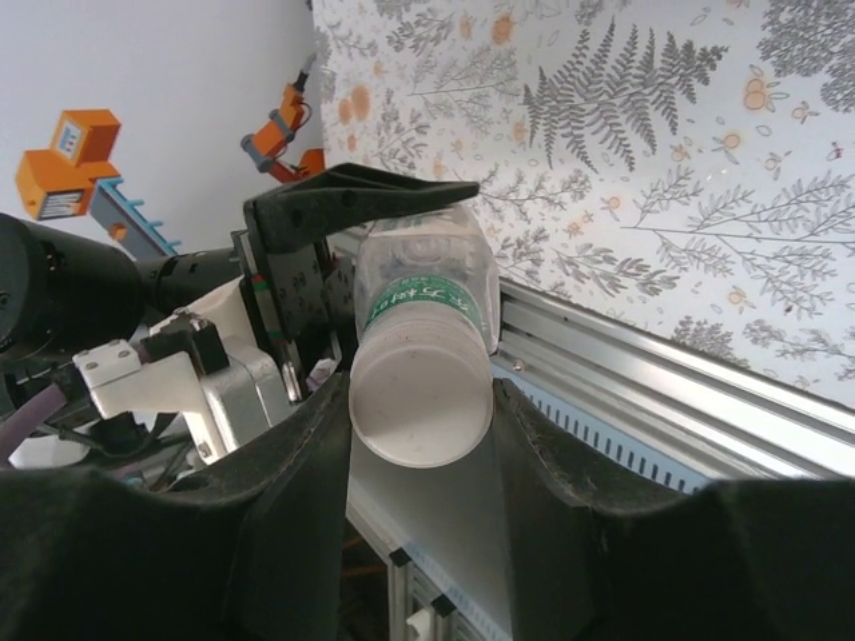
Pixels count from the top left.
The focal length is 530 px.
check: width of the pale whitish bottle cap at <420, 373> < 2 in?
yes
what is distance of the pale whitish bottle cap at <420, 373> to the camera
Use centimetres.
around 13.8 cm
